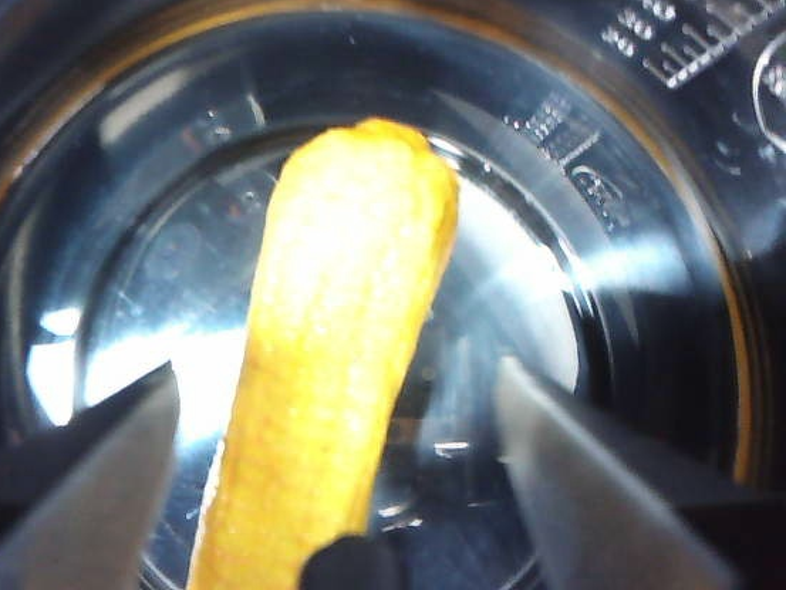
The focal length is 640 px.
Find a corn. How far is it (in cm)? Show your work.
Position in the image: (347, 378)
Edges: (245, 345), (404, 380)
Span in pixels = √((404 - 245)² + (380 - 345)²) = 163 px
Actual span ≈ 3.1 cm
Depth = focal length · actual span / span in pixels = 640 · 3.1 / 163 = 12.2 cm
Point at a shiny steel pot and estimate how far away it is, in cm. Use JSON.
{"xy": [17, 78], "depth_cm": 12.8}
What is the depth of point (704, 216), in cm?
14.2
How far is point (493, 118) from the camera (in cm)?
16.7
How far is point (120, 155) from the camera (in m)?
0.156
